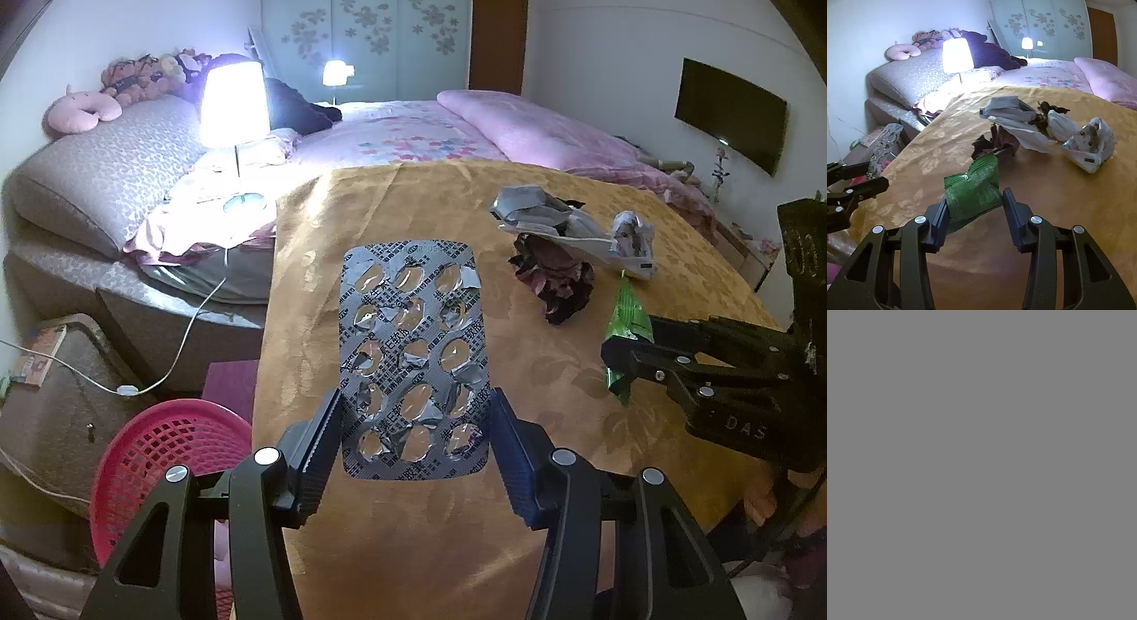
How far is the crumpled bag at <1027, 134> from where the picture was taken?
About 15.4cm.
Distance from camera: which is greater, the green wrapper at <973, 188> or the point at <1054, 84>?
The point at <1054, 84>.
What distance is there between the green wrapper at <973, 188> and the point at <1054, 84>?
About 93.5cm.
